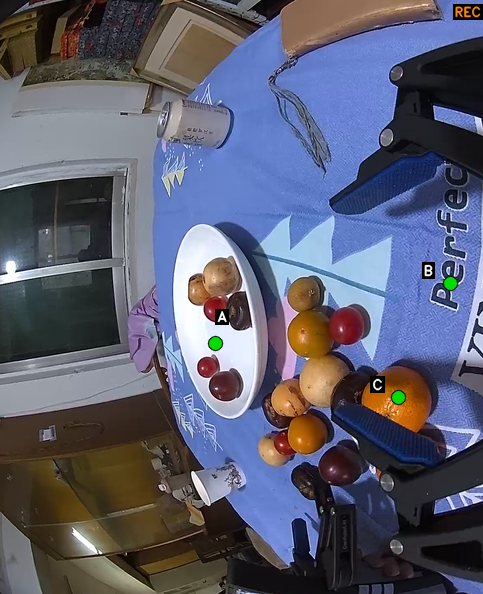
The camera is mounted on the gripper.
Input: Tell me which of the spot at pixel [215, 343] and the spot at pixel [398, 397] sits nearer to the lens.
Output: the spot at pixel [398, 397]
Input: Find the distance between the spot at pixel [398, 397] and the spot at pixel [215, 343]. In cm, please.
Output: roughly 29.3 cm
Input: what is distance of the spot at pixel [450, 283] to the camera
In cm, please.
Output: roughly 11.3 cm
